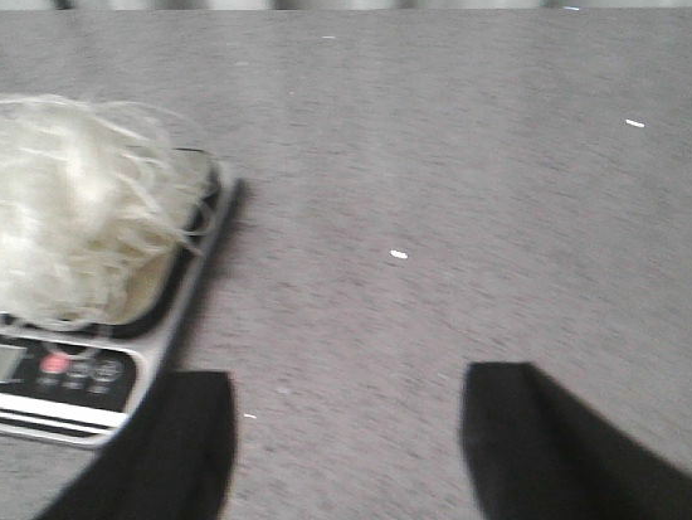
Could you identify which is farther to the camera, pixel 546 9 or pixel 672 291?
pixel 546 9

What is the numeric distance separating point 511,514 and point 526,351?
0.254 m

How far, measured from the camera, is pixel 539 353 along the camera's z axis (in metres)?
0.331

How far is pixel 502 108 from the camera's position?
47.0 centimetres

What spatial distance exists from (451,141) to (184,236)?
20.5 cm

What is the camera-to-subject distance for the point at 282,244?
39.6cm

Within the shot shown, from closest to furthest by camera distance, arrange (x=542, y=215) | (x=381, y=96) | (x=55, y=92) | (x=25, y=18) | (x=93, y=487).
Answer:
1. (x=93, y=487)
2. (x=542, y=215)
3. (x=381, y=96)
4. (x=55, y=92)
5. (x=25, y=18)

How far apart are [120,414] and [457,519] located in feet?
0.541

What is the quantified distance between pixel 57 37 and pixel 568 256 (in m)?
0.523

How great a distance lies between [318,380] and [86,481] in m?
0.251

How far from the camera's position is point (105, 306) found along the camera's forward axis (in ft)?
1.071

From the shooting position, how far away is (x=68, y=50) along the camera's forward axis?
1.911ft

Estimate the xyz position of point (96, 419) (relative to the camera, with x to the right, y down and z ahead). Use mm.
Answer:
(-121, 77, 301)

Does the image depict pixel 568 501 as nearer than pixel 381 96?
Yes

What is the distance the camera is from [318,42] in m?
0.557

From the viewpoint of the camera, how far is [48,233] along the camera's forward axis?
29.4 centimetres

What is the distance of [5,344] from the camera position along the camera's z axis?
33.3 centimetres

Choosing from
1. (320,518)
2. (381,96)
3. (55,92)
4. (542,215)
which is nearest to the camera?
(320,518)

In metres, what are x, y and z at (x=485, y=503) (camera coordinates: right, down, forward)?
(0.022, 0.038, 0.101)

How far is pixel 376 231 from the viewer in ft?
1.302

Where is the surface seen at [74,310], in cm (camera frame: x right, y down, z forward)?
(-13.9, 2.6, 31.8)

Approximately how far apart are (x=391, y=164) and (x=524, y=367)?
340 mm

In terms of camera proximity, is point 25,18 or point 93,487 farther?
point 25,18
